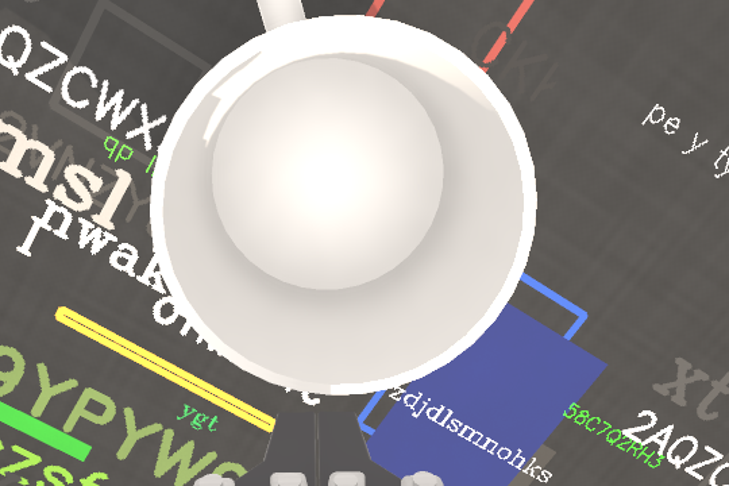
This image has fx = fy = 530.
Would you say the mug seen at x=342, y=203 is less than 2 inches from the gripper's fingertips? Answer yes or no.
No
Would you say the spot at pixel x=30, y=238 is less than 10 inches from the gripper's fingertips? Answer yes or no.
Yes
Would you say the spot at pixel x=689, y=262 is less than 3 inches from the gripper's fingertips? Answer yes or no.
No
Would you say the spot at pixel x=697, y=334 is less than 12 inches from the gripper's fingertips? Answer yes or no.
Yes
